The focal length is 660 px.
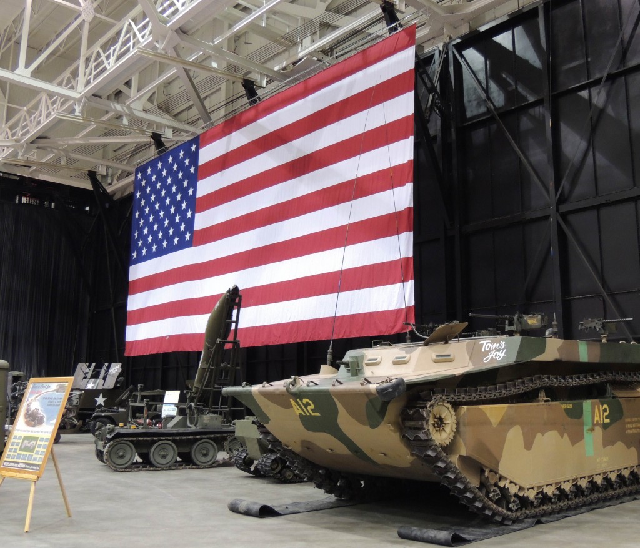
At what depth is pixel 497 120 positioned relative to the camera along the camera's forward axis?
1323 cm

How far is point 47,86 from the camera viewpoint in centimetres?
1692

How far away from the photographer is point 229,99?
20.2 m

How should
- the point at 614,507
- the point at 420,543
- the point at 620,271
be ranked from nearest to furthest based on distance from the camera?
the point at 420,543, the point at 614,507, the point at 620,271

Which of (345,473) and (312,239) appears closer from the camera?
(345,473)

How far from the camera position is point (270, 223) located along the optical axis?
44.9 feet

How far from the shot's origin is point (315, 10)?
1552 centimetres

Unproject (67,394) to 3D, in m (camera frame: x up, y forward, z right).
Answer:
(-1.14, 6.29, -2.38)

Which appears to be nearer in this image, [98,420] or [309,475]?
[309,475]

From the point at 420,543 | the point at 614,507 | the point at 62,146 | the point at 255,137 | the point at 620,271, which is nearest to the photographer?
the point at 420,543

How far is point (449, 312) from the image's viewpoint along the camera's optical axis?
13977 mm

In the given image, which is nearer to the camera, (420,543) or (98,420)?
(420,543)

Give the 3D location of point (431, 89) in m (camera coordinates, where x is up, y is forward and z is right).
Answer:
(4.00, 14.41, 2.42)

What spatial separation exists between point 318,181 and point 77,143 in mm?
11566

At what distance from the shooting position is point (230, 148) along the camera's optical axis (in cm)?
1538

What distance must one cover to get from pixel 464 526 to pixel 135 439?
6.68 m

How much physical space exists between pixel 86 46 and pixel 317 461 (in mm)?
13765

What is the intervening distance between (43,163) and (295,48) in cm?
1108

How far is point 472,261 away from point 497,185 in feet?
5.38

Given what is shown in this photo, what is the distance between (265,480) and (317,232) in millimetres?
4749

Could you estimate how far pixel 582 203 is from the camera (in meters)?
11.9

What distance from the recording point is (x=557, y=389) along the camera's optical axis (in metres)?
7.19

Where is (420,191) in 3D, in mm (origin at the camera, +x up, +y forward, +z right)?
(1869, 15008, 2278)
